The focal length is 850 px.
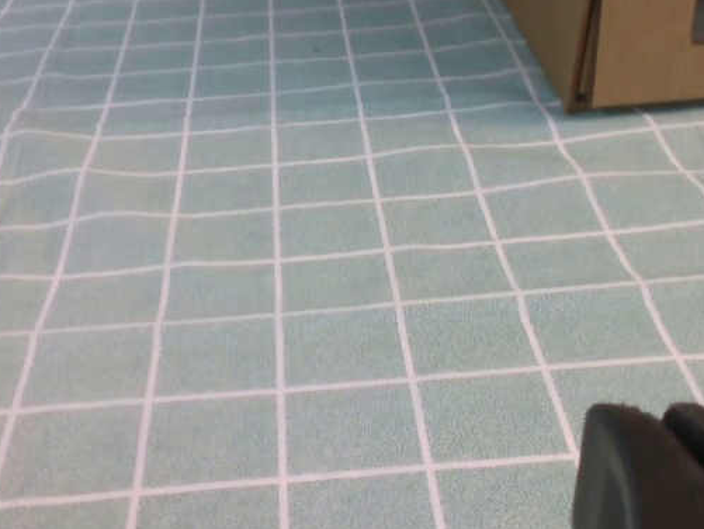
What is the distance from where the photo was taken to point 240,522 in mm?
263

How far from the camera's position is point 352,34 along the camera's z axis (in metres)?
0.553

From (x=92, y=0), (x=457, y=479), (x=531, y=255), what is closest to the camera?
(x=457, y=479)

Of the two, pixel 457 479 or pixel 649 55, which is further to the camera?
pixel 649 55

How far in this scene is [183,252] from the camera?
0.375m

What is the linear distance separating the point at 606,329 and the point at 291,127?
0.210m

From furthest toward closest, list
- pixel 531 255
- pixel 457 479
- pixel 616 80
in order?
pixel 616 80 > pixel 531 255 > pixel 457 479

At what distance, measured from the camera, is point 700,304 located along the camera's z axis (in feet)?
1.105

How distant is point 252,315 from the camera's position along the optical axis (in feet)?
1.113

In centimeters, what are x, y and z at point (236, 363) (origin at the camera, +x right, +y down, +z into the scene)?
(-4.3, 3.7, 31.8)

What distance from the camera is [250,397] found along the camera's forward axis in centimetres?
30.4

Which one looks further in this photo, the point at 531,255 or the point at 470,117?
the point at 470,117

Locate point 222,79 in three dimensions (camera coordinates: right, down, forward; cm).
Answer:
(-7.7, -11.0, 50.9)

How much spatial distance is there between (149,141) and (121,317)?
143 millimetres

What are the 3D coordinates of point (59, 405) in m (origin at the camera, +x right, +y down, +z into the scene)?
(-0.106, 0.051, 0.304)

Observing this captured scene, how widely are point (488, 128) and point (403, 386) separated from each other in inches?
7.56

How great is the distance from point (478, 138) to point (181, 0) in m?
0.278

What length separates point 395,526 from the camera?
10.25 inches

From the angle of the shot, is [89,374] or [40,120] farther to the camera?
[40,120]

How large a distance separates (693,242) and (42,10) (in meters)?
0.467

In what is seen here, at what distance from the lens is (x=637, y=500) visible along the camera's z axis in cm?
8.9

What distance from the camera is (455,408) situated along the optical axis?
0.976 ft

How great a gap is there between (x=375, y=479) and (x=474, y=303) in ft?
0.312
